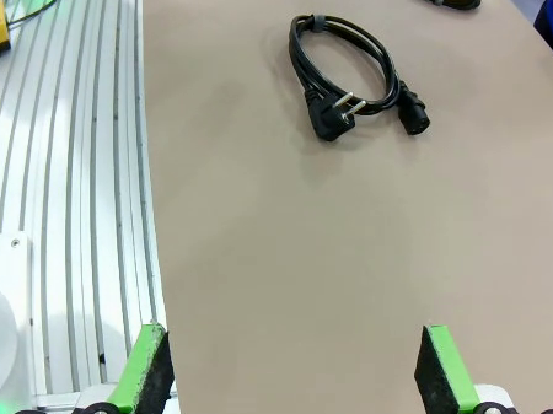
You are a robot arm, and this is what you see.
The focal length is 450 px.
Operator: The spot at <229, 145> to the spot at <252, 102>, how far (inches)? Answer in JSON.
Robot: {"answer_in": 2.3}
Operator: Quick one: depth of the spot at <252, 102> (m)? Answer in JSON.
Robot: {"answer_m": 0.408}
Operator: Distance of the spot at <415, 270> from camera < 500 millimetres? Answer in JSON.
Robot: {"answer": true}
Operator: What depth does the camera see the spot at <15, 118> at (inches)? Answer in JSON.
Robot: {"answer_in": 21.6}
